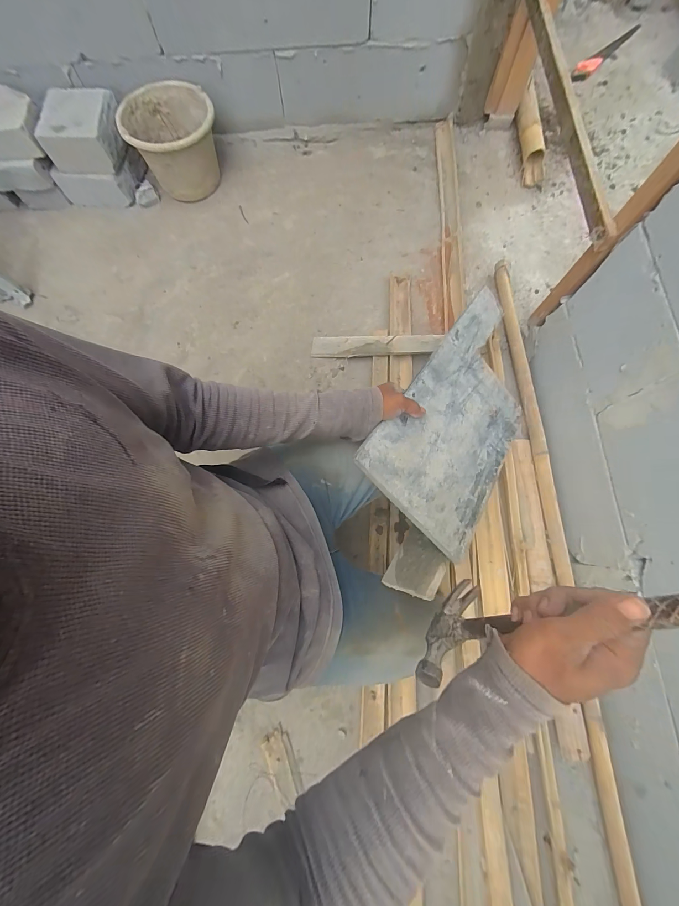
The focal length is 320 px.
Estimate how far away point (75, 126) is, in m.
0.94
